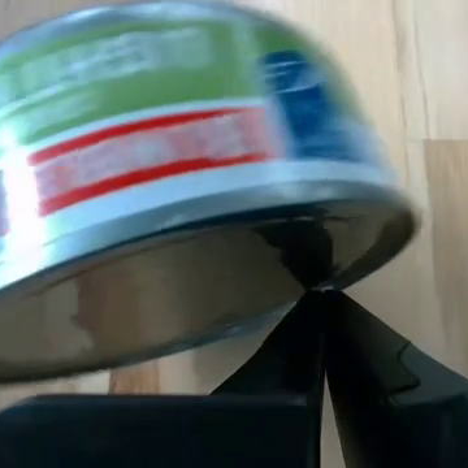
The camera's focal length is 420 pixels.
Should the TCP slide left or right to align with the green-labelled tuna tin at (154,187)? Should be left.
